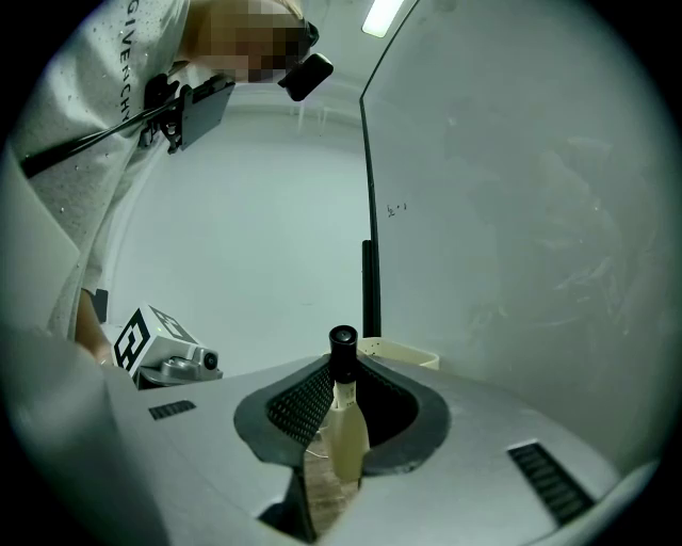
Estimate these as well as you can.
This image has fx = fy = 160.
Depth comparison of the spot at pixel (335, 292) and the spot at pixel (203, 365): the farther is the spot at pixel (335, 292).
Measured from the camera, the spot at pixel (456, 356) is twelve centimetres away.
Of the pair the spot at pixel (307, 151) and the spot at pixel (438, 217), the one farther out is the spot at pixel (307, 151).
The camera is separated from the spot at pixel (342, 176) by one hundred forty-five centimetres.
Relative to the camera, the spot at pixel (303, 294) sits at a depth of one hundred seventeen centimetres.
As the crow flies, the spot at pixel (335, 292) to the spot at pixel (438, 217) is one hundred eleven centimetres.
